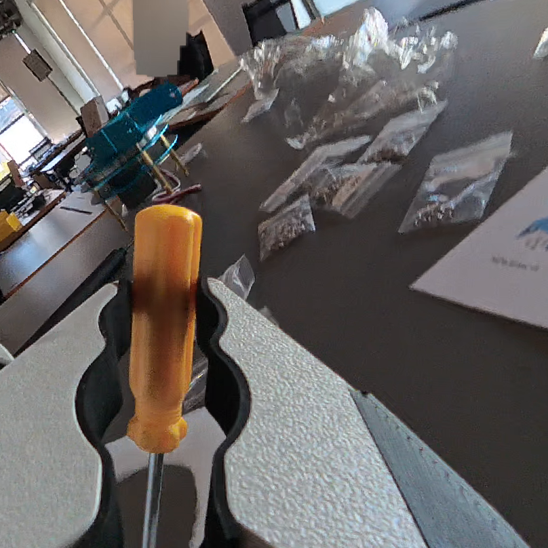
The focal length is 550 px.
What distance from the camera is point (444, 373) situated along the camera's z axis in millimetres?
203

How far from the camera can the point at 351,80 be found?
1.646 feet

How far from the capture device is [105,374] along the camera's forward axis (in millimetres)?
97

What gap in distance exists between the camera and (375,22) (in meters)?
0.609

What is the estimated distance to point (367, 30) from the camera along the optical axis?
599mm

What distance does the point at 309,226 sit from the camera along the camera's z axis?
34.8 cm
